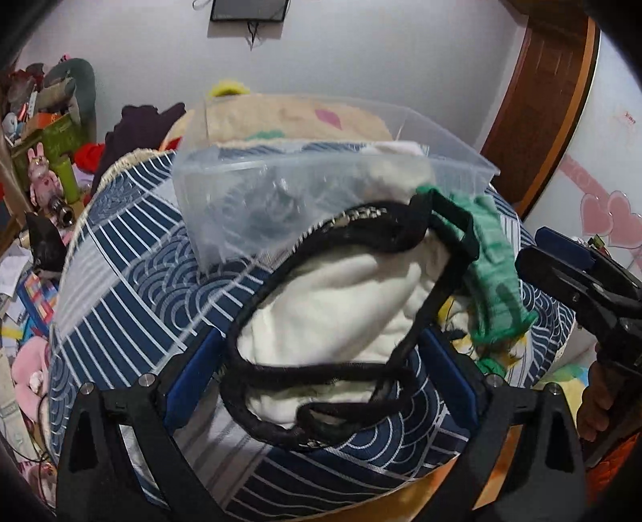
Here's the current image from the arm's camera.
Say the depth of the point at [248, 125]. about 224 mm
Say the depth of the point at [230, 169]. about 104 mm
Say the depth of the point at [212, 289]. about 141 mm
